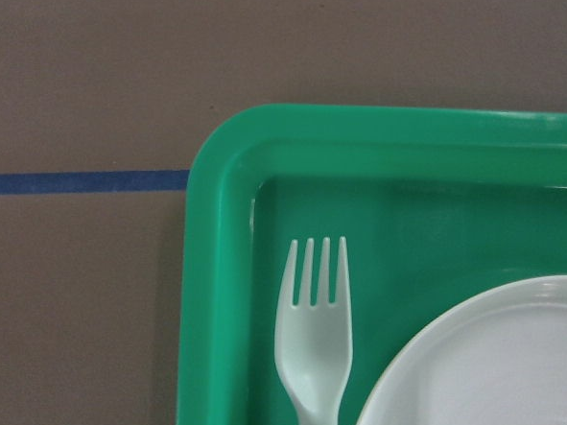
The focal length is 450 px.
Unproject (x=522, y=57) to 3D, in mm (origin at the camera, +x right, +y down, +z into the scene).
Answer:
(114, -74, 212)

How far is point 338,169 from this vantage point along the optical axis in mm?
200

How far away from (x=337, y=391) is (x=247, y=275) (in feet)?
0.23

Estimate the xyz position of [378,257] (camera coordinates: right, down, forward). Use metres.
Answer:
(0.044, 0.021, 0.205)

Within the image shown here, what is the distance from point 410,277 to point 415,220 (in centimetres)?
2.7

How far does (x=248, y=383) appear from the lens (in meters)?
0.20

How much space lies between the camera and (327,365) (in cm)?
15.4

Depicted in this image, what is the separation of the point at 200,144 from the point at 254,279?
0.228 feet

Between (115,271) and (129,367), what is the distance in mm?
45

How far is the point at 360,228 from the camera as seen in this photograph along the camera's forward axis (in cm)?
20.6

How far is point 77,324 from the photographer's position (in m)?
0.21

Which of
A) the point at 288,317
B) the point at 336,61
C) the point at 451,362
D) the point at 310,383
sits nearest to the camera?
the point at 310,383

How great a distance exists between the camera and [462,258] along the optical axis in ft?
0.67

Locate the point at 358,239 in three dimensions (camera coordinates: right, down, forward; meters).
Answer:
(0.035, 0.012, 0.206)

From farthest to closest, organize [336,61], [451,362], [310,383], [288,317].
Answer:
1. [336,61]
2. [451,362]
3. [288,317]
4. [310,383]

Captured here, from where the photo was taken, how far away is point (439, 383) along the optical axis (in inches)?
7.61

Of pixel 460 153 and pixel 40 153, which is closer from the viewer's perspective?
pixel 460 153

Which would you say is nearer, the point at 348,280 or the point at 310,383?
the point at 310,383

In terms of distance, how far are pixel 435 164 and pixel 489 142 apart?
0.99 inches

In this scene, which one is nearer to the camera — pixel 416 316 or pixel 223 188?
pixel 223 188

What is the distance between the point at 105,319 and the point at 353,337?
0.383 feet

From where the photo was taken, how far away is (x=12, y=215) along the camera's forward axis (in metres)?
0.21

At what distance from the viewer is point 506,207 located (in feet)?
0.67
